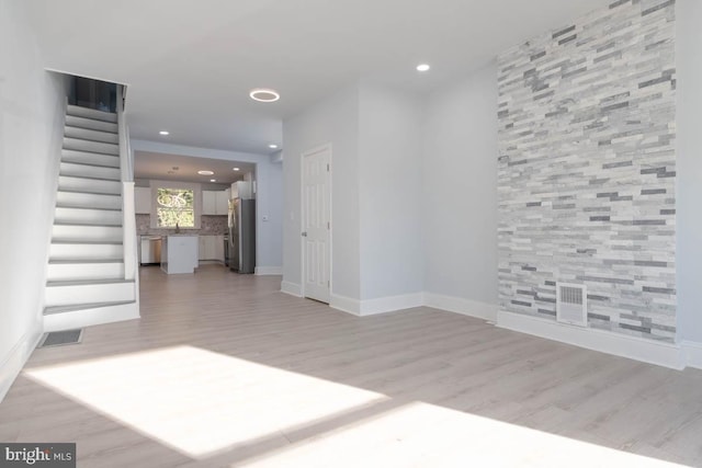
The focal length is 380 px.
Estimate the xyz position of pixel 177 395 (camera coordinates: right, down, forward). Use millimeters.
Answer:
(-1002, 929, 2162)

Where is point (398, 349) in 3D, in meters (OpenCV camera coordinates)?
(0.38, 0.93, 3.03)

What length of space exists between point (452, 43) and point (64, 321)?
15.0 ft

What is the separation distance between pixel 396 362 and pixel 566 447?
49.1 inches

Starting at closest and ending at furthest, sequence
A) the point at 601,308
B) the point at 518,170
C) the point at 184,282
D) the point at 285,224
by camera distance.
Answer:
the point at 601,308 < the point at 518,170 < the point at 285,224 < the point at 184,282

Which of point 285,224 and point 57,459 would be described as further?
point 285,224

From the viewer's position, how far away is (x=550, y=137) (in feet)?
10.9

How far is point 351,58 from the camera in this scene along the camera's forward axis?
381 cm

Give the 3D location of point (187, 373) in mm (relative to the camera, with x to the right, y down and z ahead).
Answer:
(-1095, 930, 2506)

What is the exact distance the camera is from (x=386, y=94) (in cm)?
454

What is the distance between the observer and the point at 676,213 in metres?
2.63

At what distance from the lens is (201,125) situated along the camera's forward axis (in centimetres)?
618

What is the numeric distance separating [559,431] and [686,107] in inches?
96.0

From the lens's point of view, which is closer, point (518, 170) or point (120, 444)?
point (120, 444)

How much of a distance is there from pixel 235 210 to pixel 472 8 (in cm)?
705

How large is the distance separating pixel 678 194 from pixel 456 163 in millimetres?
2124

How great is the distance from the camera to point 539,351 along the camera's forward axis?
2949 mm

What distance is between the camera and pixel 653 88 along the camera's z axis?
8.93 feet

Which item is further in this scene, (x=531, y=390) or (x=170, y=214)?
(x=170, y=214)

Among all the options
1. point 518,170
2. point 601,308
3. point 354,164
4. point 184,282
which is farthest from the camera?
point 184,282

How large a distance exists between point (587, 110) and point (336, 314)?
10.3ft

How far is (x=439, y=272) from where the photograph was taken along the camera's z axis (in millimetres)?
4633

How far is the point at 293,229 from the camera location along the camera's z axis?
5.74 m
